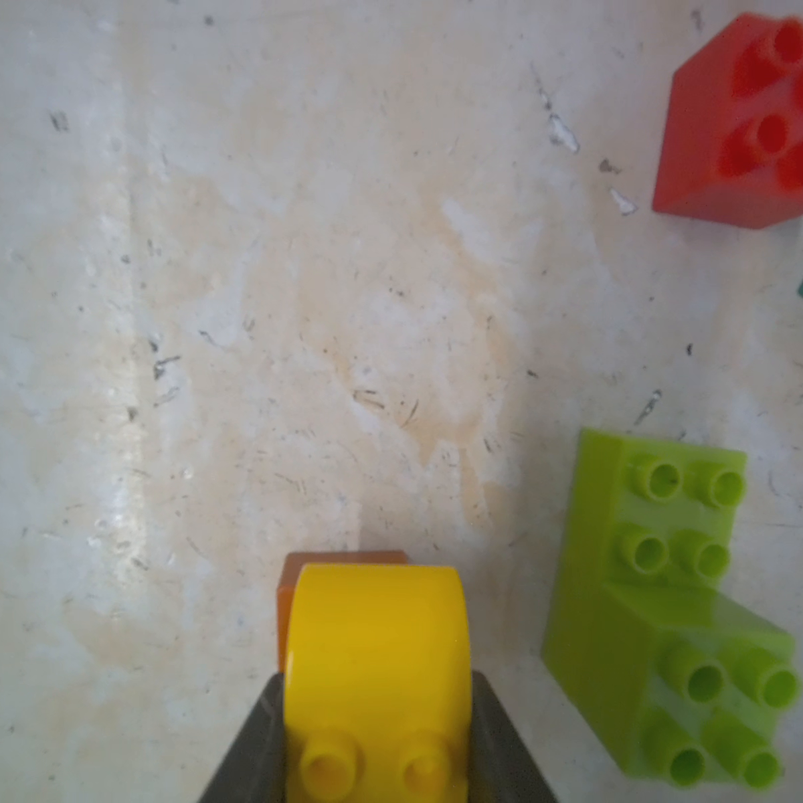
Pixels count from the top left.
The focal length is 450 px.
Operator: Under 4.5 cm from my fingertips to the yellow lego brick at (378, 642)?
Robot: yes
